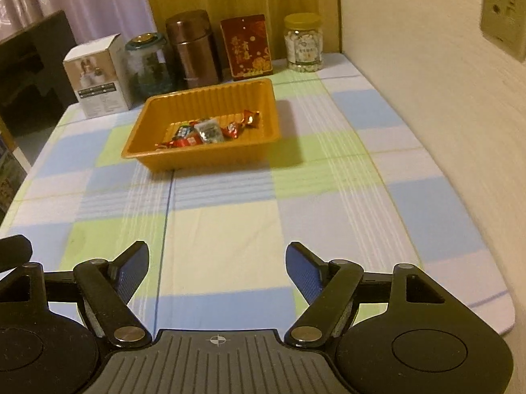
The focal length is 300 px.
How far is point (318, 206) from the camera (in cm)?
42.1
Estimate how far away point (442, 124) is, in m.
0.390
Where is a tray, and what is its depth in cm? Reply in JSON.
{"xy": [163, 113], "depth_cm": 64.8}
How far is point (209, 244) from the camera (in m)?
0.411
